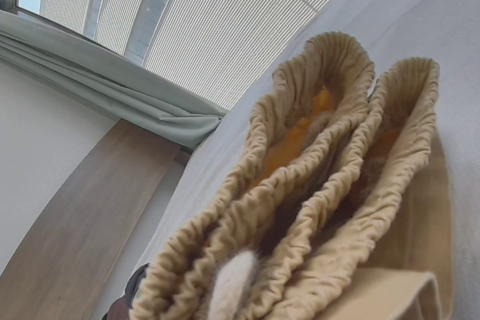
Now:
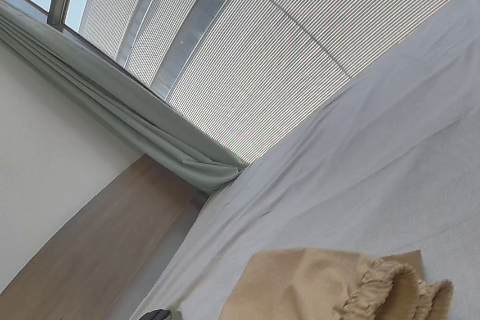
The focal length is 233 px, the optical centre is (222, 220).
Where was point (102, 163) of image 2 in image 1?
[78, 136]
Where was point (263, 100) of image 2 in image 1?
[235, 42]
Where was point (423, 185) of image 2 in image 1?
[403, 51]
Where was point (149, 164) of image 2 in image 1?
[127, 127]
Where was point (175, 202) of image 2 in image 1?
[159, 162]
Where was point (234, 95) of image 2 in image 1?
[204, 42]
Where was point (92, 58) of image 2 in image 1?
[52, 32]
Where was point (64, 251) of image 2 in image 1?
[52, 229]
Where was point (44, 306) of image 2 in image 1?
[41, 287]
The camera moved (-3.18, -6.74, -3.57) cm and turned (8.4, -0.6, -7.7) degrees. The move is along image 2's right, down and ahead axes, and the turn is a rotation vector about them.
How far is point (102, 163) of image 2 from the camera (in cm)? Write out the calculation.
Match in image 1: (78, 136)
Lens distortion: too large to triangulate
Estimated depth ≈ 119.5 cm
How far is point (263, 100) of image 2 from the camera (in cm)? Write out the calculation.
Match in image 1: (235, 42)
Lens distortion: too large to triangulate
Estimated depth ≈ 101.4 cm
